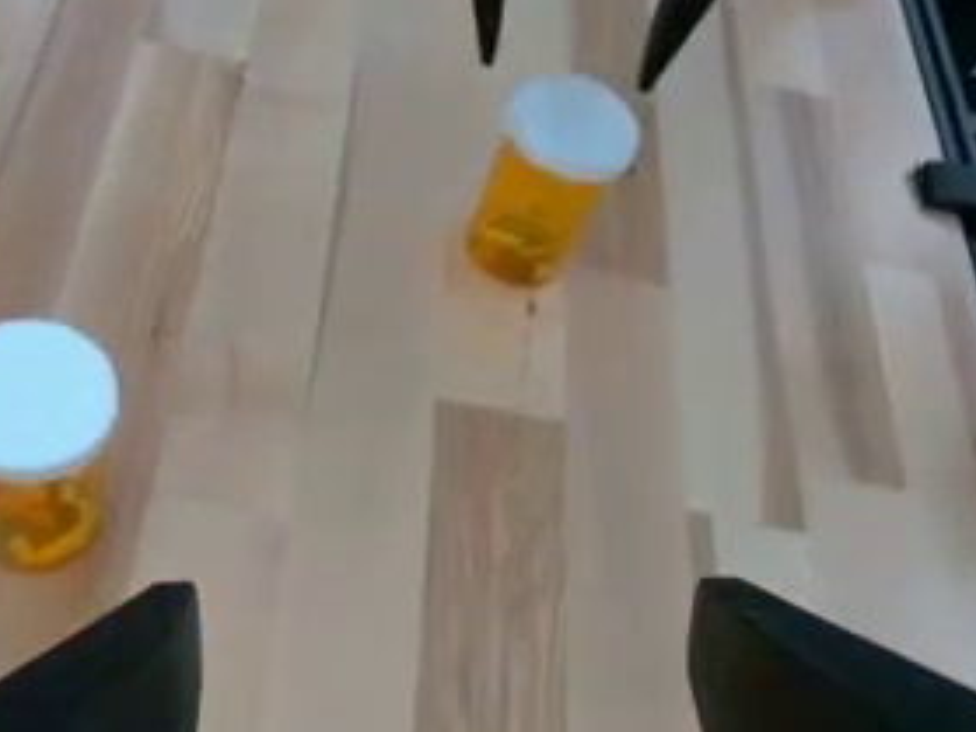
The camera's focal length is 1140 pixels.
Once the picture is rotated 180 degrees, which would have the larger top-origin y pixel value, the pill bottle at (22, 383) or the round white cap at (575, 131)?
The round white cap.
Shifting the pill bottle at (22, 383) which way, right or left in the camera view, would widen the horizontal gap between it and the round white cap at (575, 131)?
Left.
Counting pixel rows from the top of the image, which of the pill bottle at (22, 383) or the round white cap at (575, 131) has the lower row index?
The round white cap.
